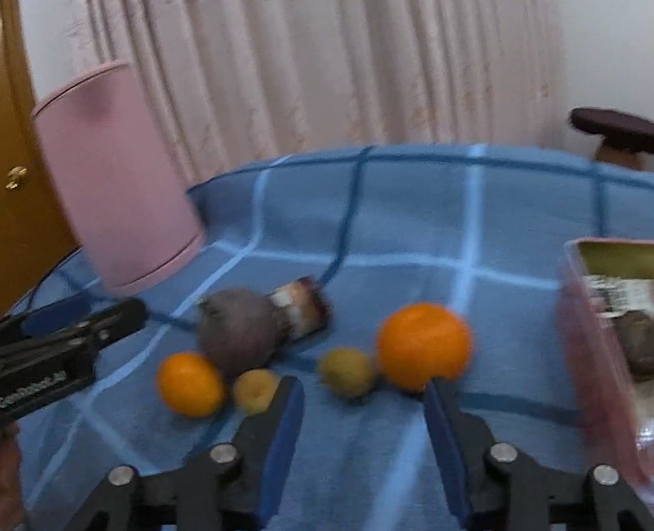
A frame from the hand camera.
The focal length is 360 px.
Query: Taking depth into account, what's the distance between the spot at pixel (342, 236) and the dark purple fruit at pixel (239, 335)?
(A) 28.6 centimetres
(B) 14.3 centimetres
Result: B
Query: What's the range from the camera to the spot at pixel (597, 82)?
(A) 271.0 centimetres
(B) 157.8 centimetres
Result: B
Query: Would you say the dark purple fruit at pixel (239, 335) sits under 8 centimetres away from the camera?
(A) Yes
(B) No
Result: B
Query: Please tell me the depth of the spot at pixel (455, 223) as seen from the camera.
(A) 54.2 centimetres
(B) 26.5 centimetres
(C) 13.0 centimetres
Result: B
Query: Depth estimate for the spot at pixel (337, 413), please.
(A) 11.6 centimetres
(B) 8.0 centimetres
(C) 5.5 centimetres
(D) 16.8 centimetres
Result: D
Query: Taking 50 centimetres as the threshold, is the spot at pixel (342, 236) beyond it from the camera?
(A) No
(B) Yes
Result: A
